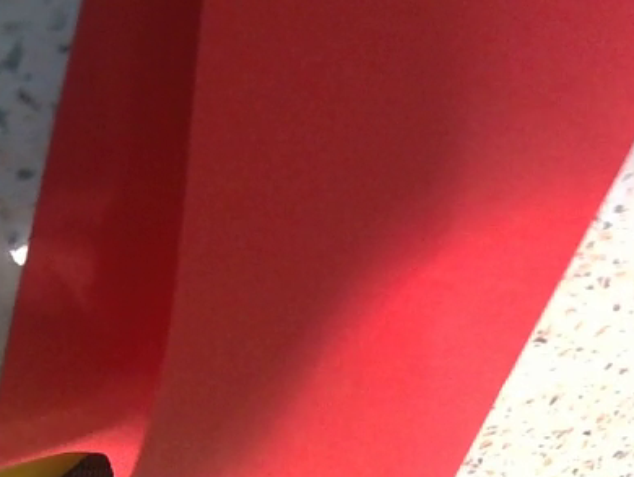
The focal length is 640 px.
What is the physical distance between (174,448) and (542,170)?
0.081 metres

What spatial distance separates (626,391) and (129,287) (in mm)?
128

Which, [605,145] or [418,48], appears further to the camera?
[605,145]

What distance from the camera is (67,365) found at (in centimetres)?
9.7

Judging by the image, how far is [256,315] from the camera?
103mm

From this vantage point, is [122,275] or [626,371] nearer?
[122,275]

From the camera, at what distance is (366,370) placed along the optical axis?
0.387 ft

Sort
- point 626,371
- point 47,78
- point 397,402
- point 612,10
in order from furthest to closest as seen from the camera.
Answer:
point 626,371, point 397,402, point 612,10, point 47,78

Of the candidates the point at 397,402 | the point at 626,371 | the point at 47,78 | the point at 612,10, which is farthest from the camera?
the point at 626,371

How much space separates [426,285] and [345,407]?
2.9cm

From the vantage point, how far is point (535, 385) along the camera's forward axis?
0.141 metres

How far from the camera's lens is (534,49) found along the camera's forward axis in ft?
0.322

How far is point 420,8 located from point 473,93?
17 millimetres

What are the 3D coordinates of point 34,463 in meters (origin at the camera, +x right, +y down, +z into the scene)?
(-0.038, 0.030, 0.088)

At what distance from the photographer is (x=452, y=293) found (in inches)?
4.60

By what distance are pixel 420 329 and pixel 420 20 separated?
5.6 centimetres

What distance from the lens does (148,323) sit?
0.098m

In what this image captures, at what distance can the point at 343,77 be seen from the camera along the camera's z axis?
90 mm

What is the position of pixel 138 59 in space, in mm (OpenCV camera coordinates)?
(-22, -22, 81)

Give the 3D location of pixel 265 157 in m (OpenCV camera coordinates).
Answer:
(-0.007, -0.012, 0.092)

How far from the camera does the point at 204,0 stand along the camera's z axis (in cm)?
8.0

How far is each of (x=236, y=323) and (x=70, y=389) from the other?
0.027 metres

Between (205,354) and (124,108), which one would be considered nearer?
(124,108)
